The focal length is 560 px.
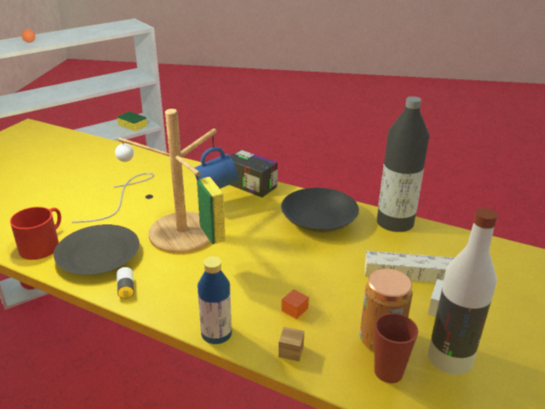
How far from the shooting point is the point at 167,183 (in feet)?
4.95

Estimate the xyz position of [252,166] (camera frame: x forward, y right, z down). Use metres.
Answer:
(1.434, -0.052, -0.097)

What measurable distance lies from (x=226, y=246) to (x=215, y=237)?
0.572 ft

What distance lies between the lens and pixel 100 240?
50.08 inches

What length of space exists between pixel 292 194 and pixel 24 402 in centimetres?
113.9

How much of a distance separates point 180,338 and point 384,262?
17.54 inches

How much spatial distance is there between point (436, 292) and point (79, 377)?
1.30 metres

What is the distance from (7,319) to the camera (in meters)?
2.08

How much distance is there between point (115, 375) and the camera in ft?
6.12

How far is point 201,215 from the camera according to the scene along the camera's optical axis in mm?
1123

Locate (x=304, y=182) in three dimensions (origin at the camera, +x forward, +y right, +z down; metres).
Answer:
(2.989, 0.169, -0.116)

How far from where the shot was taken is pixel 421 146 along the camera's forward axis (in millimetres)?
1211

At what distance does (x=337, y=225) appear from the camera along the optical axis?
52.66 inches

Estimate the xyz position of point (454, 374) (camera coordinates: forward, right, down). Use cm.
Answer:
(96.6, 30.8, 28.8)

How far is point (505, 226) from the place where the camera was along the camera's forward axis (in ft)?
8.73

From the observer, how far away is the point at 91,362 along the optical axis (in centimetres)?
191.0

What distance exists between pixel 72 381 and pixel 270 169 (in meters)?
1.03

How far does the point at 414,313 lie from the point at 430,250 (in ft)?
0.71
